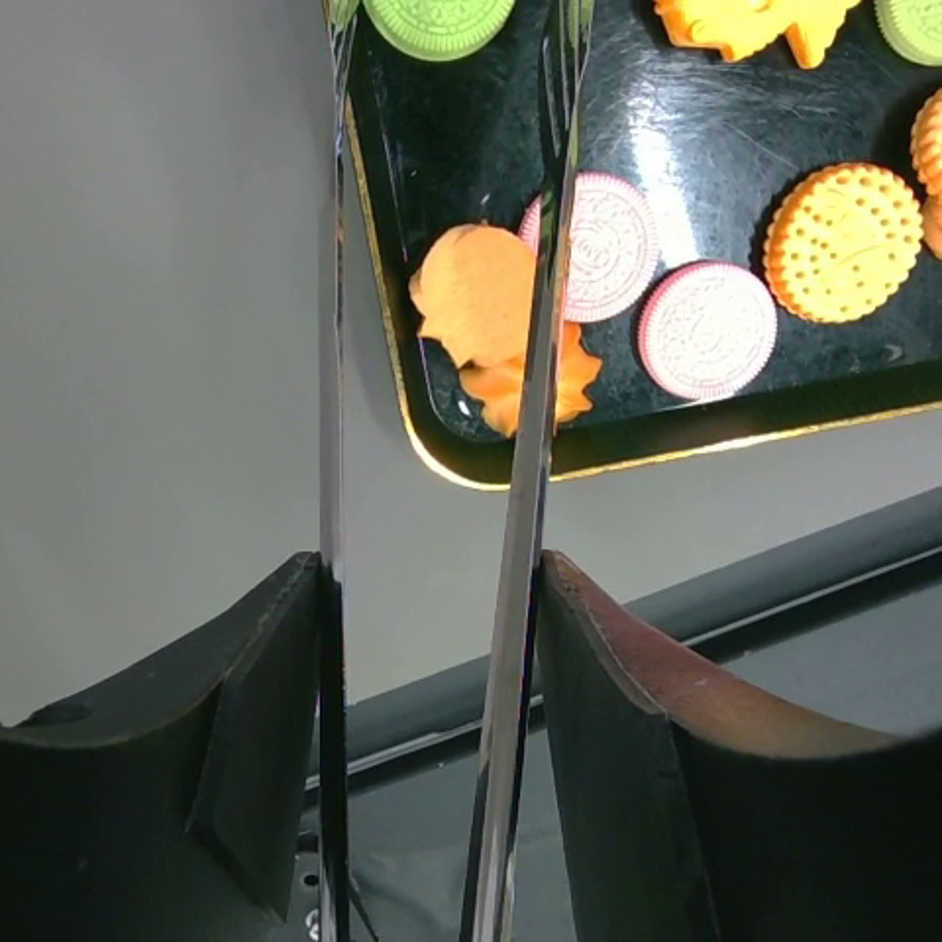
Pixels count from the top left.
Input: From the camera's view, which side of the pink cookie at (613,220), left or right, is nearer to the gripper?
Output: Left.
Input: If the arm carries something sideways from the orange cookie at (842,236) to the pink cookie at (613,220), which direction does it move across the picture, right or left?
Output: Left.
Input: If someone accidentally deleted half the image and the part of the black tray at (713,136) vanished, which half went, right or left?
Output: Right.
